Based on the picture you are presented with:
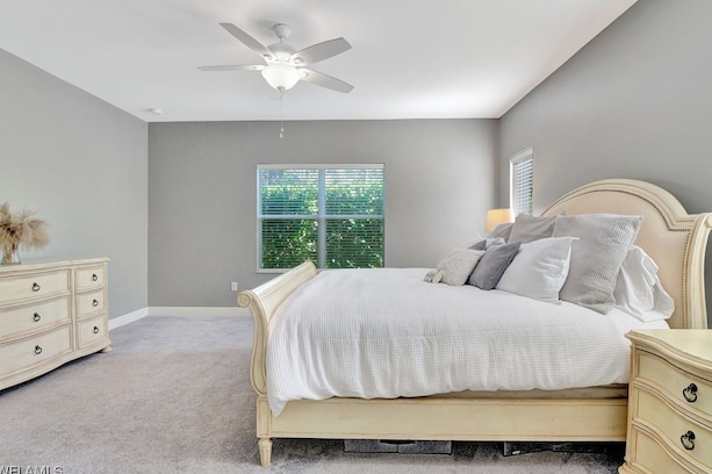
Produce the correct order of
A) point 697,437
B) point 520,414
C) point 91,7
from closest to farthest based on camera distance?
point 697,437 < point 520,414 < point 91,7

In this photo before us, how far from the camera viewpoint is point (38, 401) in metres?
2.29

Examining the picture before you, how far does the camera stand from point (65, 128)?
133 inches

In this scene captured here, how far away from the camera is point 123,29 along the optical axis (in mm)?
2460

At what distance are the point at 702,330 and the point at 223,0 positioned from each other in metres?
3.09

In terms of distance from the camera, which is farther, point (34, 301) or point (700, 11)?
point (34, 301)

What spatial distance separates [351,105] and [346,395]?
3.37 metres

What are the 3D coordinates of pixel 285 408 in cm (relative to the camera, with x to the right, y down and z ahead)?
(-33, 81, 161)

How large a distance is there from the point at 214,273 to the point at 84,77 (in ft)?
8.37

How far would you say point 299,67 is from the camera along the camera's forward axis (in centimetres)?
251

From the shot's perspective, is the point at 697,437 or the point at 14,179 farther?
the point at 14,179

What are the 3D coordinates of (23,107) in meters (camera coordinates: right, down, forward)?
(-2.88, -1.12, 2.96)

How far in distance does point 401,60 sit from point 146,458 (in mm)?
3230

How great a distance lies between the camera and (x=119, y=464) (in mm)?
1663

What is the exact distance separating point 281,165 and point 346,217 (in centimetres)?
113

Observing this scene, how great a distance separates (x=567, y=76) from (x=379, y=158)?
227 cm

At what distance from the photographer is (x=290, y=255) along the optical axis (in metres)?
4.72

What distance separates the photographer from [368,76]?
3247 millimetres

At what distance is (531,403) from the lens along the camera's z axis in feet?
5.26

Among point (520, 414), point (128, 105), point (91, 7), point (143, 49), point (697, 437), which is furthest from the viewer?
point (128, 105)

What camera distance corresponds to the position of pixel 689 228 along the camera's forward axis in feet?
5.52

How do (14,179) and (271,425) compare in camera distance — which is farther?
(14,179)

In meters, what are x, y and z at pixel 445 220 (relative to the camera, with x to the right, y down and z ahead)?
(1.20, -0.22, 4.60)
